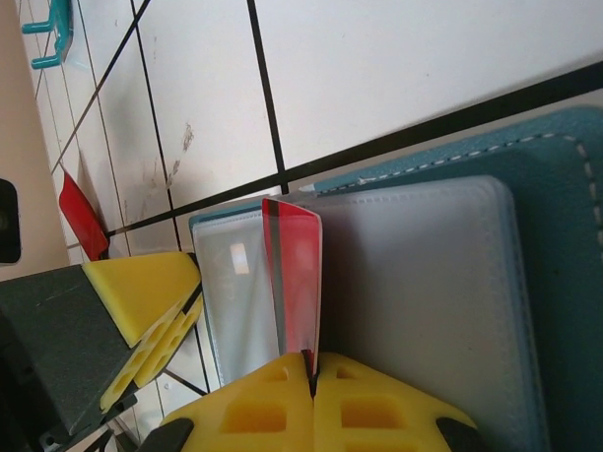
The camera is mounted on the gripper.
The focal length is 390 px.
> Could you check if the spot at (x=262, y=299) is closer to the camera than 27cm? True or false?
true
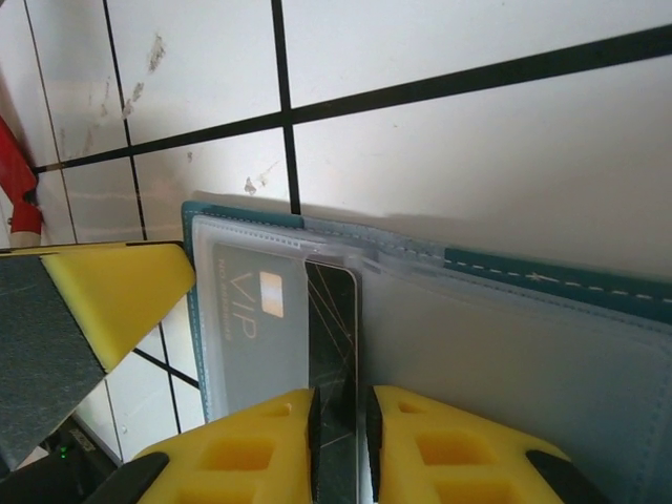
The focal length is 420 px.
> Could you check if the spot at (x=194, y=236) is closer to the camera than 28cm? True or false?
true
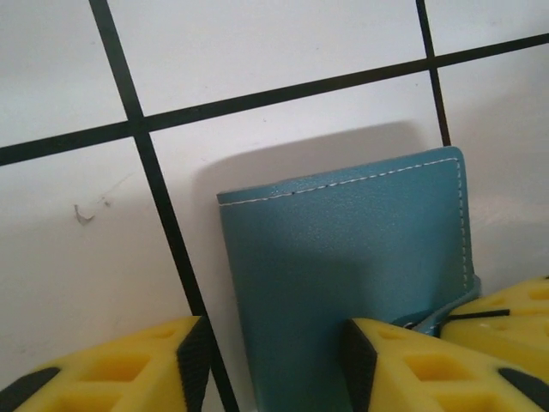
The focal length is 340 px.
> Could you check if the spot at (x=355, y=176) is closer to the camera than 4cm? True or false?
false
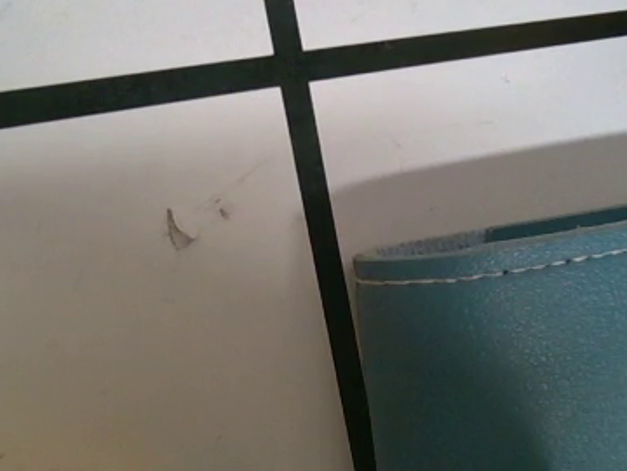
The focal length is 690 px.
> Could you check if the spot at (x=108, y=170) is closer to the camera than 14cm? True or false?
true
